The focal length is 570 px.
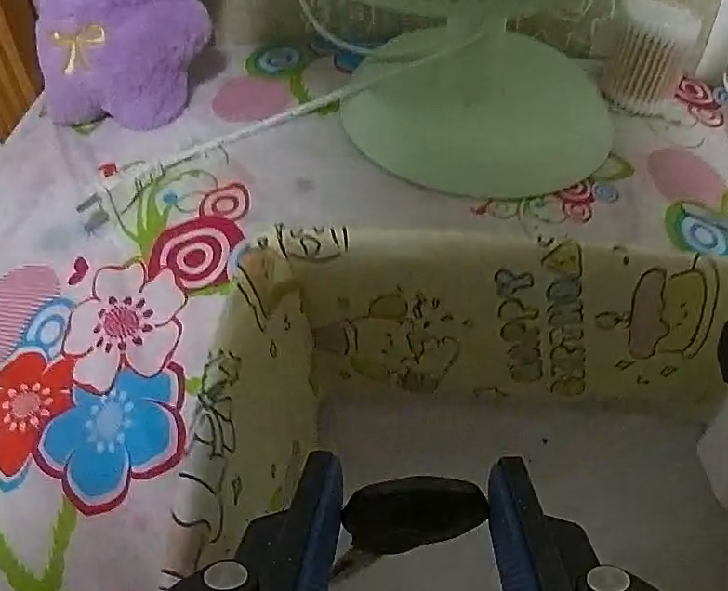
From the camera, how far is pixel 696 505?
0.625 ft

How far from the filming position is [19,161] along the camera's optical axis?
13.84 inches

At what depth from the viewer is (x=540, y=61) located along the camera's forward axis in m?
0.349

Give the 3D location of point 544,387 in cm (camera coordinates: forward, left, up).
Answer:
(19.9, -6.5, -3.3)

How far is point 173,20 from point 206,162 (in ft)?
0.316

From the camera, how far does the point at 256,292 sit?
152 mm

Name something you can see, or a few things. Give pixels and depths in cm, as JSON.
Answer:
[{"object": "black car key", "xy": [415, 506], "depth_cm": 11.0}]

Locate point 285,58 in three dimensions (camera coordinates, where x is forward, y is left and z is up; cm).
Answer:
(40.1, 6.1, 17.8)

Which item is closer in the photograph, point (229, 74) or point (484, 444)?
point (484, 444)

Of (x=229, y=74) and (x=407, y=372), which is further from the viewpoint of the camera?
(x=229, y=74)

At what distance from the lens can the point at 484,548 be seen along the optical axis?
18.8 cm

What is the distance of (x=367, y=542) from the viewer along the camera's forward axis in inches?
4.46

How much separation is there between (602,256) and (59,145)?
0.364m

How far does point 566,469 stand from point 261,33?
0.381 meters

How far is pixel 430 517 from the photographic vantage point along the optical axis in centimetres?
11.0

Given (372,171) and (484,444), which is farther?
(372,171)

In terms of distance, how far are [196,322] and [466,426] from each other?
5.24 inches

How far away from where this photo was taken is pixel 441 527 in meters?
0.110
